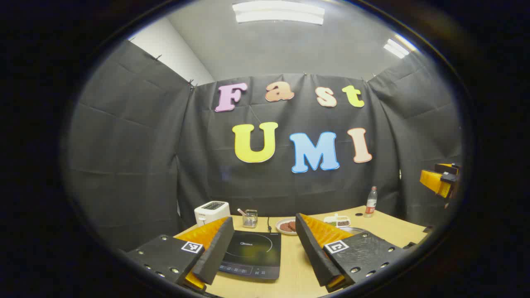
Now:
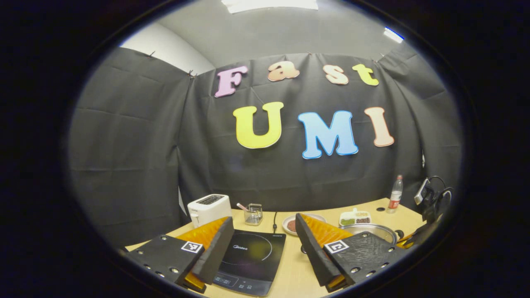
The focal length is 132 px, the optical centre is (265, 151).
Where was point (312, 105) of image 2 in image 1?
[302, 126]
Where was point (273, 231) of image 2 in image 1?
[269, 231]
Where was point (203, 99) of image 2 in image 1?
[204, 112]
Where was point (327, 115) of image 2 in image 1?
[314, 136]
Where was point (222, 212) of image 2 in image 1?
[222, 216]
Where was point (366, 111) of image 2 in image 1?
[349, 131]
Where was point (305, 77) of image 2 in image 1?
[298, 98]
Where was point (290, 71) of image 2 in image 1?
[285, 93]
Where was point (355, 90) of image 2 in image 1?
[342, 111]
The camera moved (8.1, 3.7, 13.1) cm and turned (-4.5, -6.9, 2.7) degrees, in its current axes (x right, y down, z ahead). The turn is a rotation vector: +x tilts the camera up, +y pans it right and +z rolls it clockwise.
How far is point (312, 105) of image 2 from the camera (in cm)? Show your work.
In image 1: (302, 126)
Lens distortion: too large to triangulate
Estimated depth ≈ 81.1 cm
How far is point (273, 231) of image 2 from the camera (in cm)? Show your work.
In image 1: (269, 231)
Lens distortion: too large to triangulate
Estimated depth ≈ 54.3 cm
